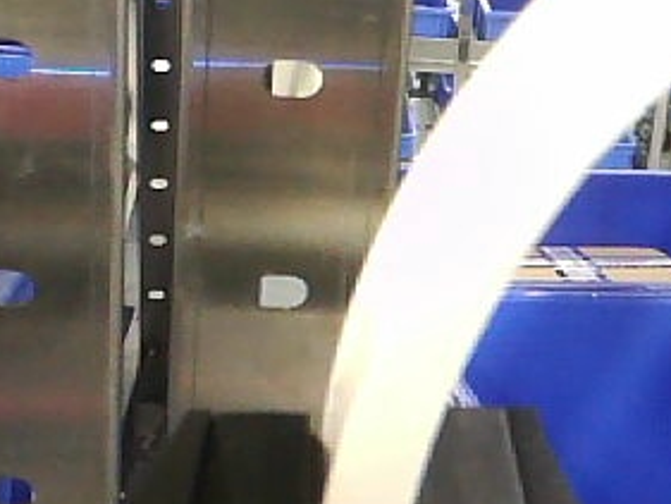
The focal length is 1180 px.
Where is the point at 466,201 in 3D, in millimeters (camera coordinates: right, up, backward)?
(10, 4, -92)

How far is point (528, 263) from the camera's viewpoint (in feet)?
3.30

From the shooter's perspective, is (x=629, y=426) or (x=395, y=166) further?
(x=629, y=426)

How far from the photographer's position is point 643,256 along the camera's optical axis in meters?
1.05

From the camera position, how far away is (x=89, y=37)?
8.71 inches

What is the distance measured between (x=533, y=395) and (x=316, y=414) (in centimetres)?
37.9

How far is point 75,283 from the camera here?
227 mm

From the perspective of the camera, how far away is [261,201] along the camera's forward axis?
245 millimetres

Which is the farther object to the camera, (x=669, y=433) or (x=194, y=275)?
(x=669, y=433)

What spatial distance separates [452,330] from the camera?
9.2cm

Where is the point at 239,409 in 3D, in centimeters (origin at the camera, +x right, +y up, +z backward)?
(-2.2, -3.7, -27.9)

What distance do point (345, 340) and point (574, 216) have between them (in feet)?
3.33

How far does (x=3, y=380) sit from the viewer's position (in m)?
0.24

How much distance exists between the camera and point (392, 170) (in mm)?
216

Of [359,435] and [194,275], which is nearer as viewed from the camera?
[359,435]

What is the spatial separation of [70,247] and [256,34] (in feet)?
0.18

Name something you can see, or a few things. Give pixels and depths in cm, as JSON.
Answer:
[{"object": "white PVC pipe", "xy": [519, 89], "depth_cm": 9.0}]

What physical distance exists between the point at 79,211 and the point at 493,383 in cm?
48.3
